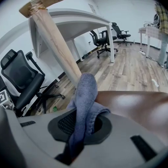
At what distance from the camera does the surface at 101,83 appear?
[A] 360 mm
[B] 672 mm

B

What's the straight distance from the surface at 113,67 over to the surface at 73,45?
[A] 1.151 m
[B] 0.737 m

A

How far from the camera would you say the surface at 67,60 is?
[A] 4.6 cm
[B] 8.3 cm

B

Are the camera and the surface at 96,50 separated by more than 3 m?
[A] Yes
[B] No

B

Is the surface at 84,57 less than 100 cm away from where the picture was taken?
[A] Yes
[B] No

B

